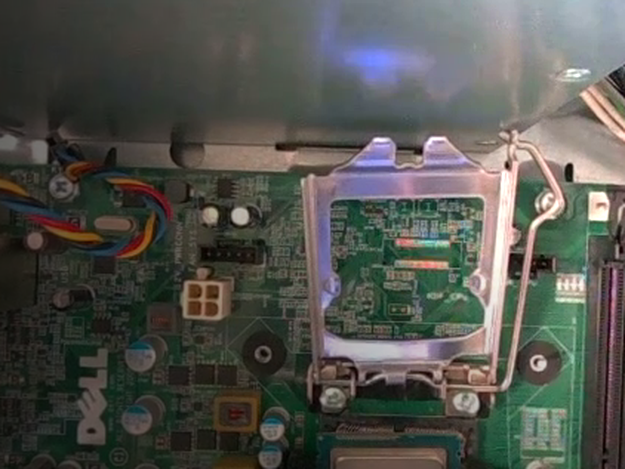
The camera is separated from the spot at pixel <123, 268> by 164 millimeters.
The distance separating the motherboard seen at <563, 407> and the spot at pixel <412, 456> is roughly 46 millimeters.
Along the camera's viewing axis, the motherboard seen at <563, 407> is 155 millimeters out.
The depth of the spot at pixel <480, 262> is 141 millimeters.
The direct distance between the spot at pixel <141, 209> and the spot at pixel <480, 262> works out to 91 millimeters.
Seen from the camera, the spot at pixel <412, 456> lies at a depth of 145 millimeters.
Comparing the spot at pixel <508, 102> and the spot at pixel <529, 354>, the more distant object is the spot at pixel <529, 354>.
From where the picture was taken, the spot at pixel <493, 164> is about 166 millimeters away.
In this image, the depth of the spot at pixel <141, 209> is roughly 163 millimeters.
